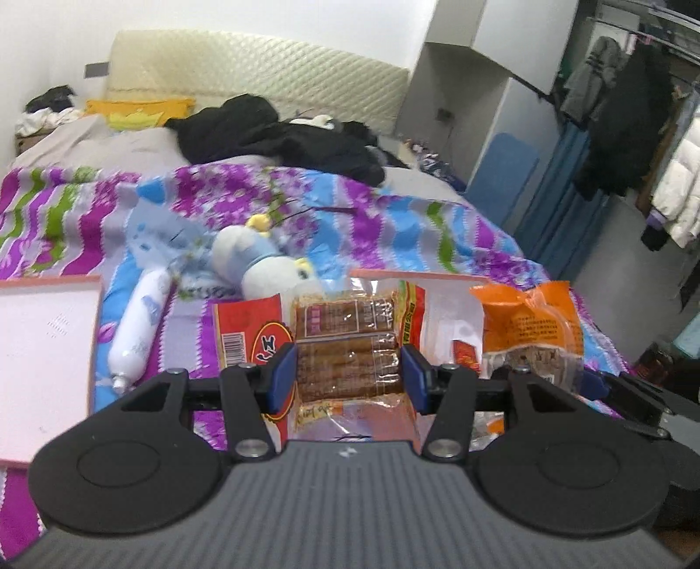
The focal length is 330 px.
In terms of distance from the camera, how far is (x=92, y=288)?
0.446 metres

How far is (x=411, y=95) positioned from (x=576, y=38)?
1.345m

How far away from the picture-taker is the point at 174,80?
1.370m

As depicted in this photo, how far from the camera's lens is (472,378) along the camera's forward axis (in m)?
0.095

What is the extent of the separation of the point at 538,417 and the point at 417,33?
7.567 ft

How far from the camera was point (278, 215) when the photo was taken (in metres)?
0.680

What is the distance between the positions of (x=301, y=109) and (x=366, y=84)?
1.410ft

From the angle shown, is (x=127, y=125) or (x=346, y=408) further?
(x=127, y=125)

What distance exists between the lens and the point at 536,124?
5.838 ft

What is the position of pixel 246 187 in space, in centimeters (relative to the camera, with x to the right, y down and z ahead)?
(-21.7, -18.7, 65.7)

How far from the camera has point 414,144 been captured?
82.19 inches

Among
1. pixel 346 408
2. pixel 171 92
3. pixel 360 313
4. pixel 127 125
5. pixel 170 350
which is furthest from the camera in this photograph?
pixel 171 92

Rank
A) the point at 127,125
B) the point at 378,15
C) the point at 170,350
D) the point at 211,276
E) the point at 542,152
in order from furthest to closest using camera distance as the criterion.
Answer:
1. the point at 542,152
2. the point at 378,15
3. the point at 127,125
4. the point at 211,276
5. the point at 170,350

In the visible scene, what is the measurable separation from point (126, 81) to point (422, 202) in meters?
1.725

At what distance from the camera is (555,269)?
2.111 metres

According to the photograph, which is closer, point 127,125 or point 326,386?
point 326,386

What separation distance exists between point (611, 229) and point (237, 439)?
257.1 centimetres

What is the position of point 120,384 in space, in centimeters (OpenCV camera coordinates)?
(-29.3, 14.1, 32.8)

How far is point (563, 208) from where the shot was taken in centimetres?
200.1

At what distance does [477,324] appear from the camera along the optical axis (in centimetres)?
65.0

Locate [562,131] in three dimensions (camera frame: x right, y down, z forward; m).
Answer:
(1.597, -1.068, 1.890)

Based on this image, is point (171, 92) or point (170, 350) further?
point (171, 92)

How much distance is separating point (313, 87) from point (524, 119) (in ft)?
4.419
